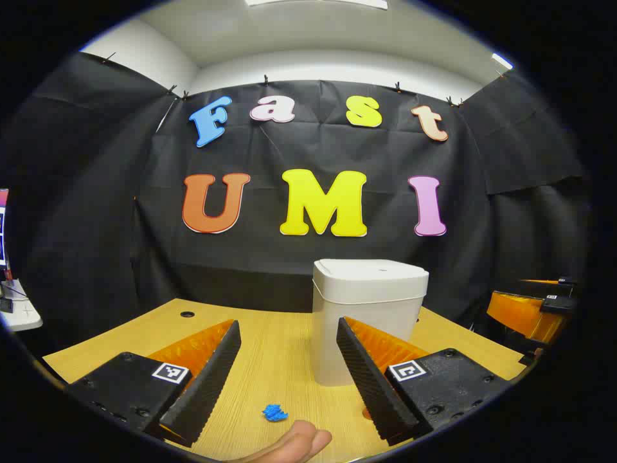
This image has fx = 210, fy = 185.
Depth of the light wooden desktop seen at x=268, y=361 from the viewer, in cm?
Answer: 37.0 cm.
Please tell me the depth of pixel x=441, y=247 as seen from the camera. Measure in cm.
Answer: 77.7 cm.
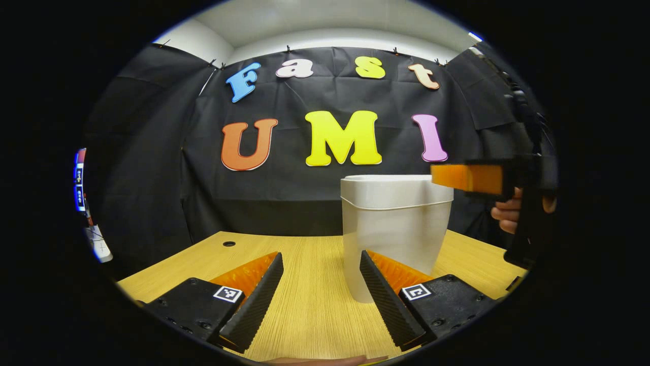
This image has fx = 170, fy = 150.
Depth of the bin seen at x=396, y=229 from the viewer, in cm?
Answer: 20.6 cm.
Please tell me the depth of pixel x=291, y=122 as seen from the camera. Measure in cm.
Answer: 67.4 cm.
